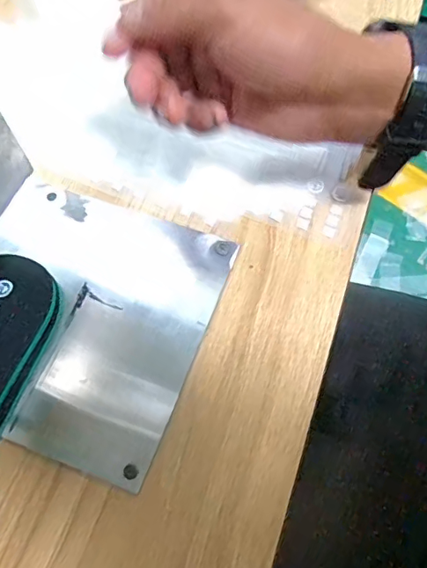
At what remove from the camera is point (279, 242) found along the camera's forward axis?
291 mm

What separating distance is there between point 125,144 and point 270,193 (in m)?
0.10

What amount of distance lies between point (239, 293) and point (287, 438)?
0.08m

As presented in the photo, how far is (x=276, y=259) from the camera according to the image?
11.28 inches

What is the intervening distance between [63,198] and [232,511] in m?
0.20

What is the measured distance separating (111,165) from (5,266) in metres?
0.09

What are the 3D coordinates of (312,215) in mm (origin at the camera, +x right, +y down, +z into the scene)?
(59, -41, 297)

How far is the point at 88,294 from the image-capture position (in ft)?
0.92

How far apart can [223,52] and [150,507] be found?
0.21 meters

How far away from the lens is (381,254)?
44.57 inches

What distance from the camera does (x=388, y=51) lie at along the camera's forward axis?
224 mm

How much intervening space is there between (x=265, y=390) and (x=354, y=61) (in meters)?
0.16

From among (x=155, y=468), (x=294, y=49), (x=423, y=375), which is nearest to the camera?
(x=294, y=49)

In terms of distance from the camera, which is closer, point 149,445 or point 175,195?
point 149,445

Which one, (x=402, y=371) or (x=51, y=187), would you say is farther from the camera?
(x=402, y=371)

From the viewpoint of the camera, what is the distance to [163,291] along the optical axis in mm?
281

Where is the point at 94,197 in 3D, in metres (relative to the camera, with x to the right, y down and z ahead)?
(-0.073, -0.054, 0.310)

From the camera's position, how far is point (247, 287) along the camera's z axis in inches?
11.00

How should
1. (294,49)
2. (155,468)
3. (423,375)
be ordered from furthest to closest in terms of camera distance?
(423,375), (155,468), (294,49)

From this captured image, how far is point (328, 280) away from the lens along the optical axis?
0.28 metres

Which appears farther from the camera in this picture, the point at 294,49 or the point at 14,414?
the point at 14,414

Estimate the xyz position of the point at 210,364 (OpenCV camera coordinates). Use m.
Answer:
(-0.001, 0.042, 0.260)

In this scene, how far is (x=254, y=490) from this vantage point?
0.770 ft
